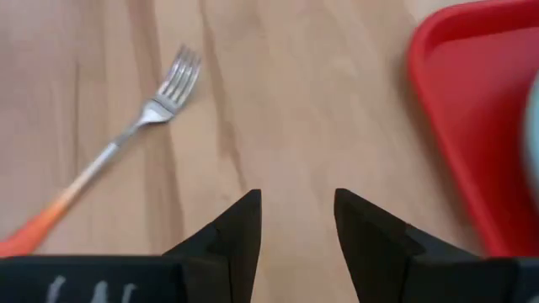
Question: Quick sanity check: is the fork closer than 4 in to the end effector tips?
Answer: No

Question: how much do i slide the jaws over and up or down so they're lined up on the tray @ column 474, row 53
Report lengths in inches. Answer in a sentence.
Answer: To center the tray on the tool axis, the gripper moves 6.7 in right and 2.1 in up.

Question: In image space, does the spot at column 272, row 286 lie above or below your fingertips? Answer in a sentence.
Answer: The spot at column 272, row 286 appears below the fingertips in the image.

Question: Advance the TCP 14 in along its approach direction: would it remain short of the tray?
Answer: No

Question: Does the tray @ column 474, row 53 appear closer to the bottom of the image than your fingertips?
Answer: No.

